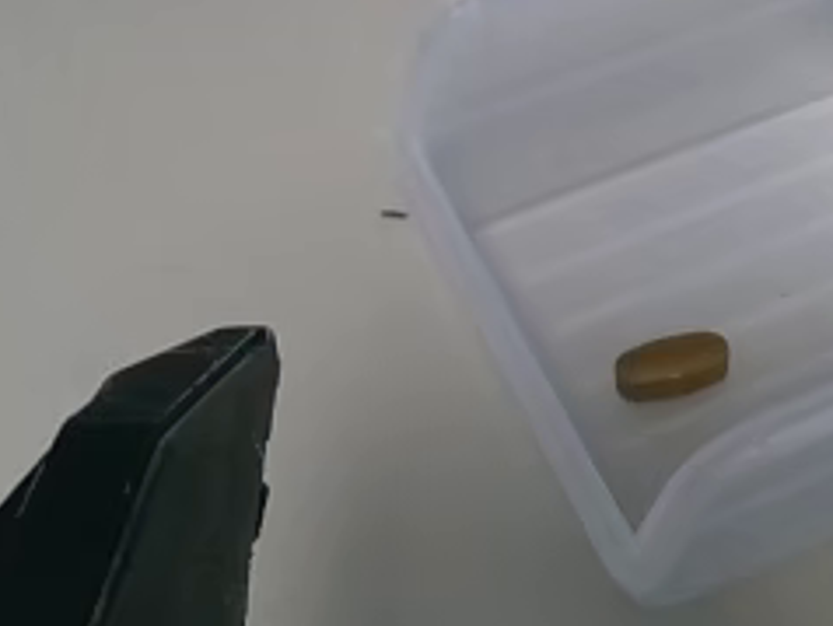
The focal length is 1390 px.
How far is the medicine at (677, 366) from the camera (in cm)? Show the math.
Real size: about 1.8 cm
Edge pixels: (614, 379), (730, 356)
Apparent size = sqrt((730 - 614)^2 + (379 - 356)^2) = 118 px
Distance = focal length * real size / apparent size = 1390 * 1.8 / 118 = 21.2 cm
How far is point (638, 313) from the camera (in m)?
0.226
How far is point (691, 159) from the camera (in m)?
0.246
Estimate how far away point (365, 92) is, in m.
0.262
